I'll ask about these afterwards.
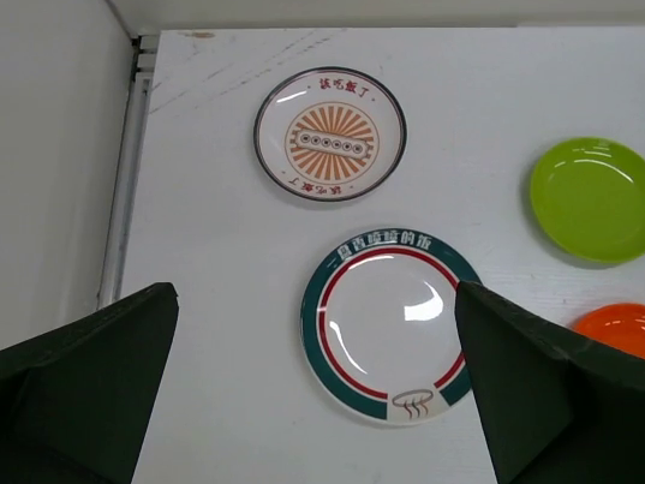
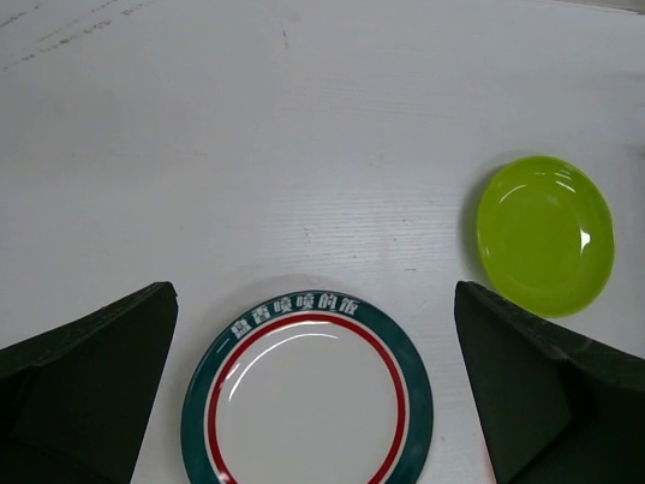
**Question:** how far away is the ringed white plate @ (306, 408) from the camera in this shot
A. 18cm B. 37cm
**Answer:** B

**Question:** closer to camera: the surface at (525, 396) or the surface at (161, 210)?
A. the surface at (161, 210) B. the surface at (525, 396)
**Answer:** B

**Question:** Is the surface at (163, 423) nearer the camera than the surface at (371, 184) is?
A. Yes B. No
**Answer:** A

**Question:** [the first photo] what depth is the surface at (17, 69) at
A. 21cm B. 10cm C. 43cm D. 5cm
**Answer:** C

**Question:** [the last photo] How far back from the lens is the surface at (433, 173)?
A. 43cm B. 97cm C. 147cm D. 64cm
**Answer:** A

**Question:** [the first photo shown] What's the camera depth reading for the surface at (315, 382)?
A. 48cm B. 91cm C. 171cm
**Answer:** A

